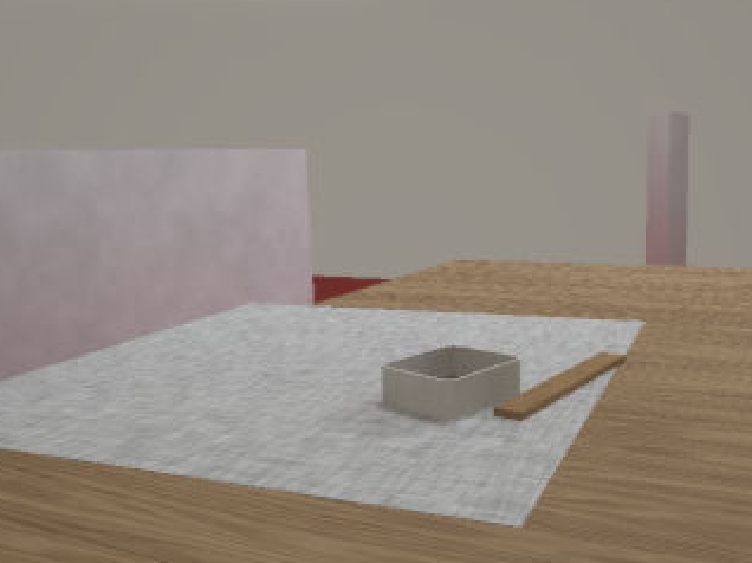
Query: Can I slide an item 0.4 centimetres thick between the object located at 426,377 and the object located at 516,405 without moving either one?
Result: Yes
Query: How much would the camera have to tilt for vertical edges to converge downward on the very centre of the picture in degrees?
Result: 81°
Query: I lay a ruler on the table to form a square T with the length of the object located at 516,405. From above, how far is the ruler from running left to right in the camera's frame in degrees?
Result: 39°
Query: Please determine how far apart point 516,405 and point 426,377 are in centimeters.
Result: 5.2 centimetres
